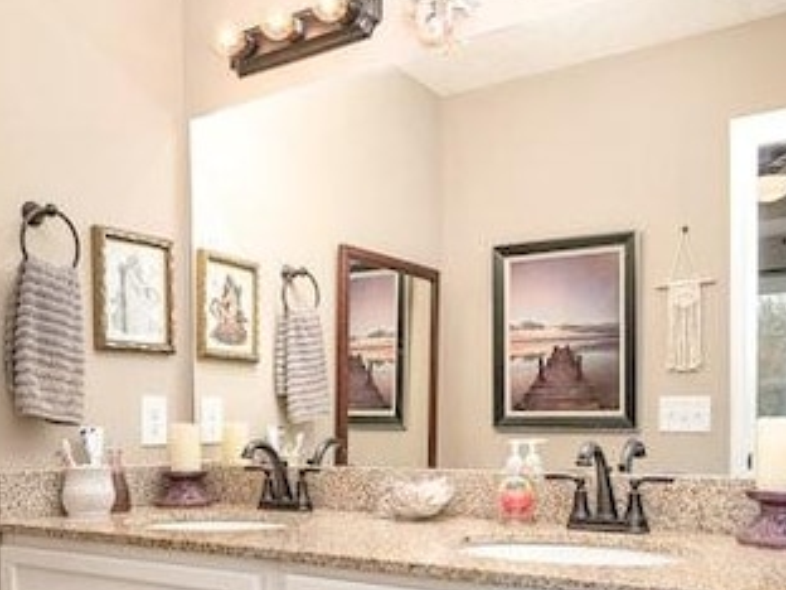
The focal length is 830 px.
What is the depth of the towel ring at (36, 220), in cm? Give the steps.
Opposite edges: (25, 202), (78, 265)
Real span ≈ 19.1 cm
Span in the image = √((78 - 25)² + (265 - 202)²) = 82 px
Depth = focal length × real span / span in the image = 830 × 19.1 / 82 = 193.3 cm
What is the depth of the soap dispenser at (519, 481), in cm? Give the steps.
Opposite edges: (524, 440), (514, 522)
Real span ≈ 17.7 cm
Span in the image = √((524 - 514)² + (522 - 440)²) = 83 px
Depth = focal length × real span / span in the image = 830 × 17.7 / 83 = 177.0 cm
